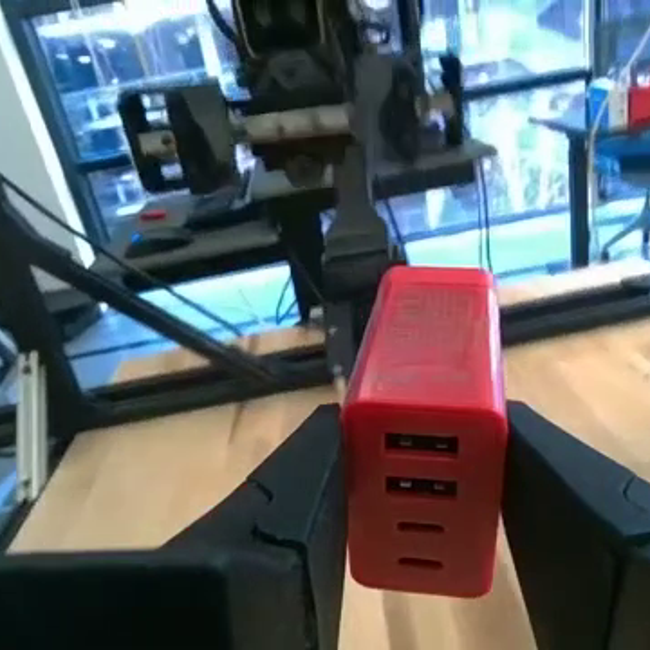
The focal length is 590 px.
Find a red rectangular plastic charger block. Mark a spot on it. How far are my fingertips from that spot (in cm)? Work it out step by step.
Where the fingertips would meet: at (430, 423), depth: about 10.9 cm
Red rectangular plastic charger block: at (425, 408), depth: about 8.9 cm
Forward = object depth - fingertip depth = 8.9 - 10.9 = -2.0 cm
Right of the fingertips: about -0.3 cm
Down from the fingertips: about -0.6 cm
Straight-line distance = sqrt(forward^2 + right^2 + down^2) = sqrt((-2.0)^2 + (-0.3)^2 + (-0.6)^2) = 2.1 cm
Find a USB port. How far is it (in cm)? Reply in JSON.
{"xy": [401, 441], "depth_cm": 9.1}
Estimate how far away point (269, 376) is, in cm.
67.1
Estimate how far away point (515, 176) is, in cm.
355.2
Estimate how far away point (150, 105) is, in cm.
31.8
